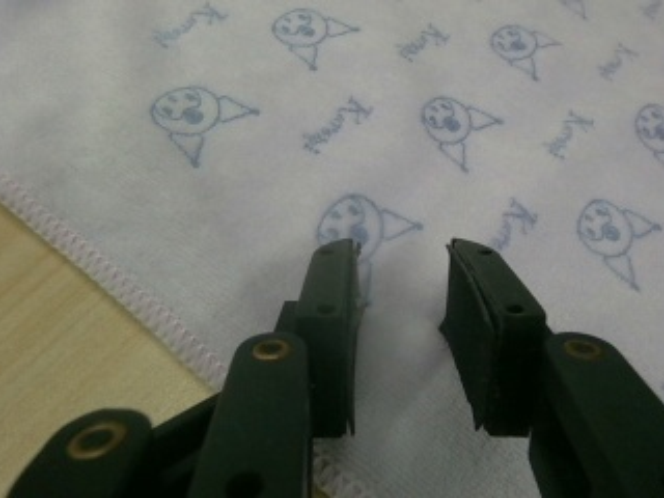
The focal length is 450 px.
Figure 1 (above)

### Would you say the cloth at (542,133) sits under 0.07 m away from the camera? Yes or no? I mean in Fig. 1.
no

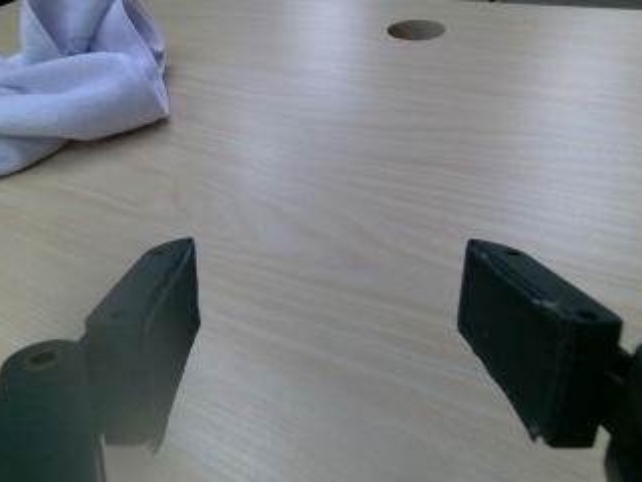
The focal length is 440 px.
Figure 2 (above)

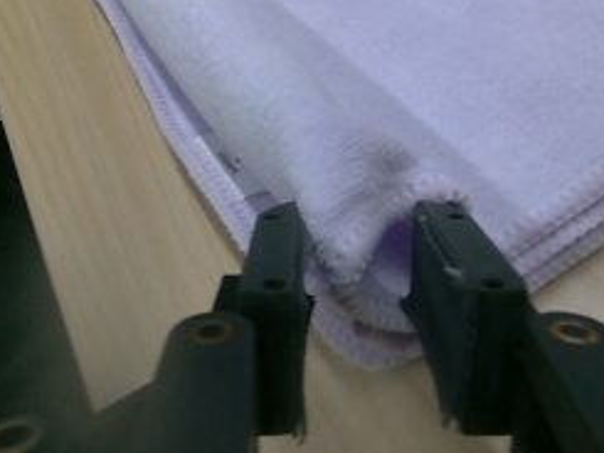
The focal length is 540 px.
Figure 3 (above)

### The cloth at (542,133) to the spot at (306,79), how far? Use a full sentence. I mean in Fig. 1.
The distance separating the cloth at (542,133) and the spot at (306,79) is roughly 0.083 m.

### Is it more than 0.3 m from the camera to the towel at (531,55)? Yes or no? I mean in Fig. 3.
no

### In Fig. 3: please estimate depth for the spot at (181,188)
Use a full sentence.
In camera coordinates, the spot at (181,188) has a depth of 0.179 m.

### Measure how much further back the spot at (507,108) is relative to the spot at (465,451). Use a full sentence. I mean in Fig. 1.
The spot at (507,108) is farther from the camera than the spot at (465,451) by 0.066 m.

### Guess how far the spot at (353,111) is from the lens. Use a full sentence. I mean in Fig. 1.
The spot at (353,111) appears at a camera distance of 0.138 m.

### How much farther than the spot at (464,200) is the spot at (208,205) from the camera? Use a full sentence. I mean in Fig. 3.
The offset in depth of the spot at (208,205) relative to the spot at (464,200) is 0.062 m.

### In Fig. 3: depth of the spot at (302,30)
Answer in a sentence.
The distance between the camera and the spot at (302,30) comes out to 0.186 m.

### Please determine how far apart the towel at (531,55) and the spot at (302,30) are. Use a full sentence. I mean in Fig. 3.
The towel at (531,55) and the spot at (302,30) are 0.078 m apart.

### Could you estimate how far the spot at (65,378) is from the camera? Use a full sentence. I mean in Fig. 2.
The distance between the lens and the spot at (65,378) is 0.058 m.

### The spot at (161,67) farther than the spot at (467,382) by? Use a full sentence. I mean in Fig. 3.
The difference in camera distance, the spot at (161,67) minus the spot at (467,382), is 0.125 m.

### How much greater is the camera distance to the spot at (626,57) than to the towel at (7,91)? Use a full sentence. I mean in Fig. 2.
The difference in camera distance, the spot at (626,57) minus the towel at (7,91), is 0.045 m.

